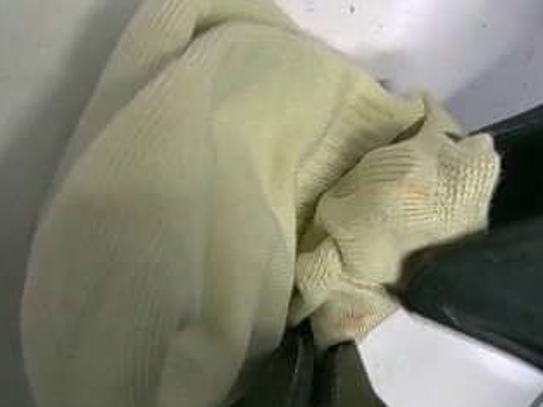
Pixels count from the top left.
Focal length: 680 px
Of point column 297, row 75 and point column 109, row 156, the one farther from the camera is point column 297, row 75.
Point column 233, row 250 lies at roughly 0.110 m from the camera.
The actual distance between point column 297, row 75 and point column 150, row 207 is close to 0.039 m.
Of point column 271, row 225 and point column 150, row 207, the lower depth value goes to point column 150, row 207.
Going straight from point column 109, row 156 to point column 183, row 33 covers 0.021 m.
